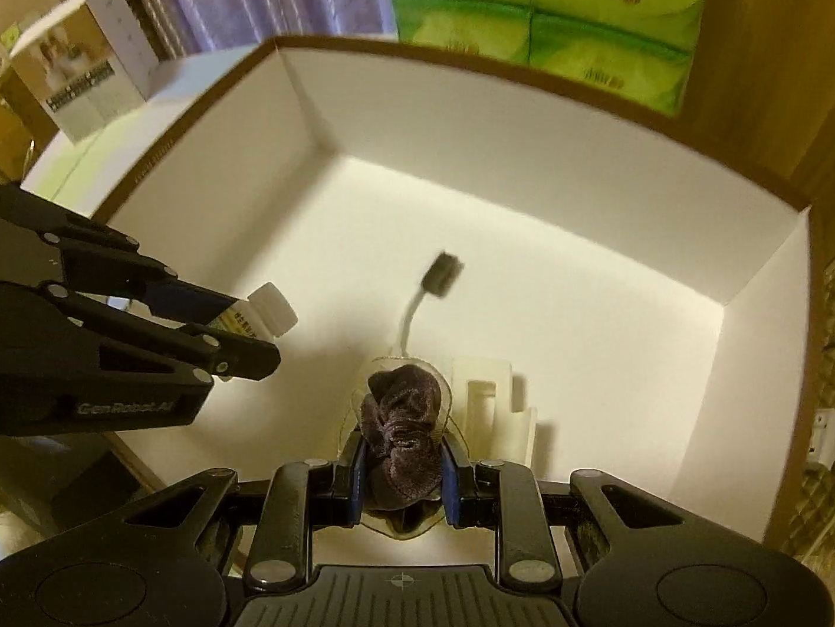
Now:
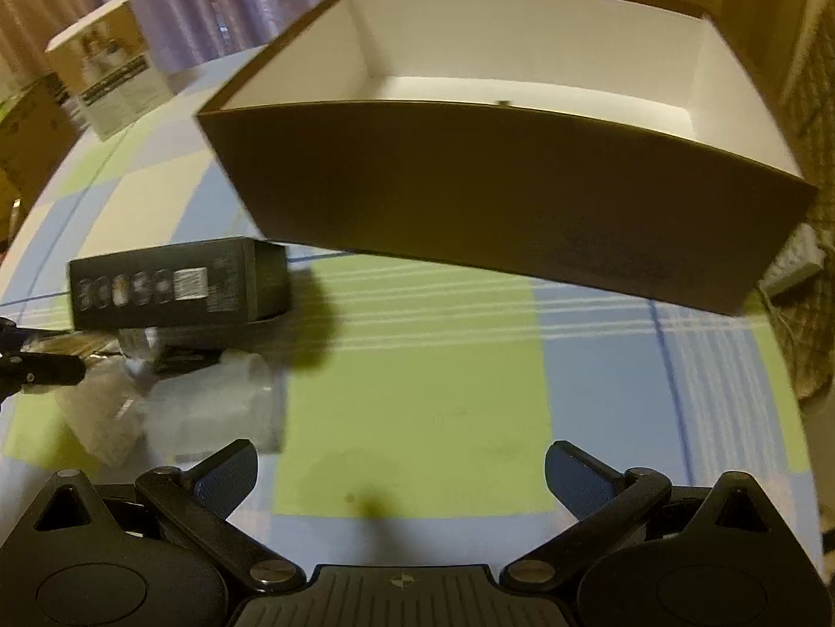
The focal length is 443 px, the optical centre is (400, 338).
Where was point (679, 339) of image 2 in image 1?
out of view
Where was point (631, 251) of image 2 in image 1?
hidden
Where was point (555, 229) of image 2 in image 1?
hidden
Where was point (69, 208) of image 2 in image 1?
hidden
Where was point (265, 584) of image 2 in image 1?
on the gripper
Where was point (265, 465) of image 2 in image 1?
hidden
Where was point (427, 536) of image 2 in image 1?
out of view
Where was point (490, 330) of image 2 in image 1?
hidden
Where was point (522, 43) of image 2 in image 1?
[507, 157]
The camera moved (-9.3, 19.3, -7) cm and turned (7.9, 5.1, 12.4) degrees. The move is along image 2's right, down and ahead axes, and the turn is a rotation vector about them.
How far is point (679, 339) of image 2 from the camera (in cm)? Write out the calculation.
Same point in image 1: out of view, so can't triangulate
Depth ≈ 22.8 cm
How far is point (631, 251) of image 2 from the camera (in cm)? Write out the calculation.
Same point in image 1: hidden, so can't triangulate
Depth ≈ 21.6 cm
